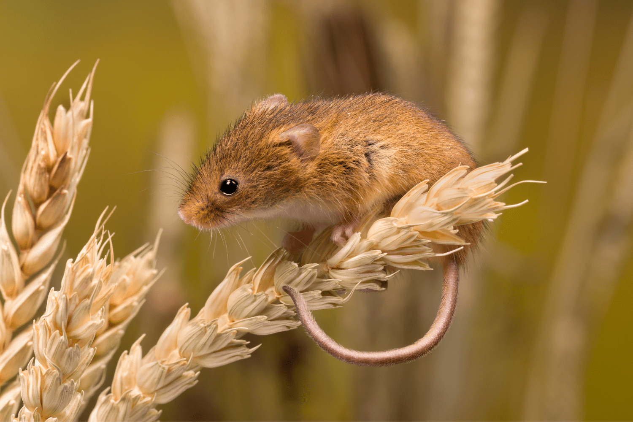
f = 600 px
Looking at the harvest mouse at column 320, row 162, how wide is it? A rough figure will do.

Roughly 0.03 meters

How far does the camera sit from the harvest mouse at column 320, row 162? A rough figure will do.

Roughly 0.12 meters

